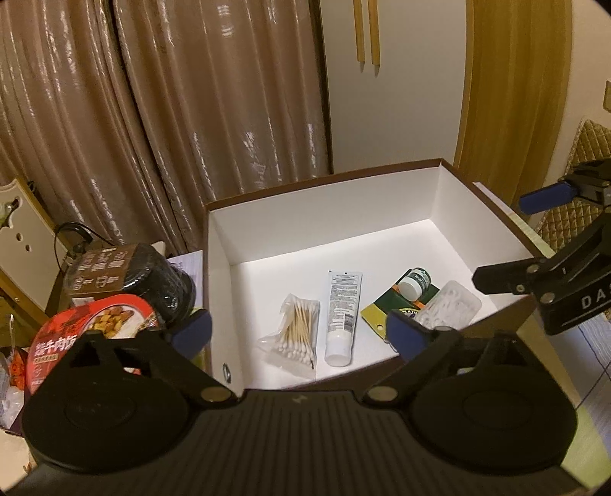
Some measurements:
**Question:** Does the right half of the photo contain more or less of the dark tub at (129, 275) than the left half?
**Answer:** less

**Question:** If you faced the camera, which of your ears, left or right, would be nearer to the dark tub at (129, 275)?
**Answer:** right

